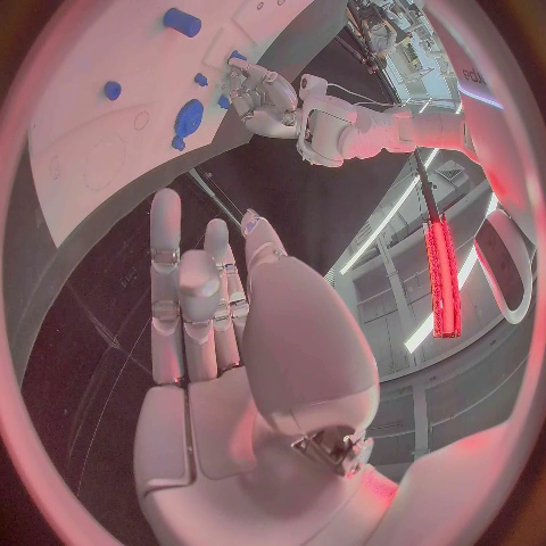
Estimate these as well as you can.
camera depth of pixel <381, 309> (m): 2.33
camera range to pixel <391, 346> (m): 1.91
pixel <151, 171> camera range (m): 0.21
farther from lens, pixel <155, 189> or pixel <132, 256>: pixel <132, 256>
